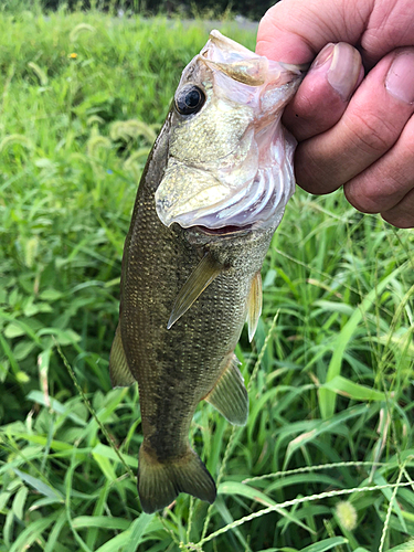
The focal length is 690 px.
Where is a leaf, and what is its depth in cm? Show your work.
Location: (343, 343)
Edges: (321, 415), (403, 264)
Size in the image = sqrt((403 - 321)^2 + (415 - 264)^2) = 172 px
Physical size: about 13.0 cm
Distance = focal length * physical size / size in the image = 690 * 13.0 / 172 = 52.2 cm
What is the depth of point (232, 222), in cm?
38.8
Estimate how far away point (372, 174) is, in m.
0.404
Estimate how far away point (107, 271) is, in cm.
69.0
